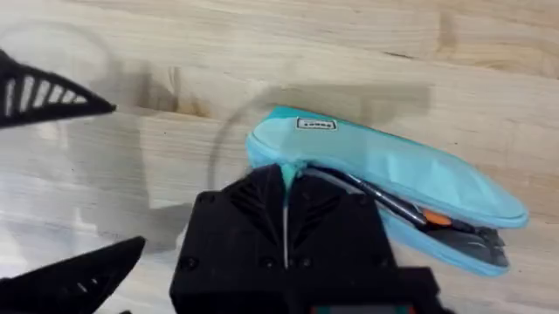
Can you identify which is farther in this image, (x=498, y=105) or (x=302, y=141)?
(x=498, y=105)

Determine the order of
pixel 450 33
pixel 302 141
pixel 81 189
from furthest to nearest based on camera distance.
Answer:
pixel 81 189 > pixel 450 33 > pixel 302 141

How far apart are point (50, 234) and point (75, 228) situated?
0.094ft

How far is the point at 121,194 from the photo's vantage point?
33.3 cm

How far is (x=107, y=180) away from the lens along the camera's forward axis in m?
0.332

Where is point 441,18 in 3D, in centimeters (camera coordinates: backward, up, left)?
(-30.5, 12.8, -15.1)

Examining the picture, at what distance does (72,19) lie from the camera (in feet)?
1.053

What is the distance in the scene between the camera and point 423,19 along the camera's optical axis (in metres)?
0.306

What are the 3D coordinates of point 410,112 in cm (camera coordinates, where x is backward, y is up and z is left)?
(-31.4, 3.9, -12.4)

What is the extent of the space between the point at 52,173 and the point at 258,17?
0.268 meters

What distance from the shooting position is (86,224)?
0.337m

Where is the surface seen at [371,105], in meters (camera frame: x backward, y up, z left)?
(-0.315, 0.047, -0.087)

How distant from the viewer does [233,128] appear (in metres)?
0.323

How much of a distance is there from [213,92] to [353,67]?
0.461 ft

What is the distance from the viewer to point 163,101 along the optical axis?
12.74 inches

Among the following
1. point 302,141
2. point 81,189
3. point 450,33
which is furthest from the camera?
point 81,189

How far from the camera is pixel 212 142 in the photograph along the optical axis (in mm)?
325

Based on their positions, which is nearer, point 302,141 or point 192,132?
point 302,141

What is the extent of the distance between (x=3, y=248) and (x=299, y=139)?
1.143 feet

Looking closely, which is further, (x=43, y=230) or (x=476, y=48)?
(x=43, y=230)

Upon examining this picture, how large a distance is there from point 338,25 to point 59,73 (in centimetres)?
28.5

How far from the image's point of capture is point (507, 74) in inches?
12.07

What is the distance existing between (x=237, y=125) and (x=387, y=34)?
0.562 ft
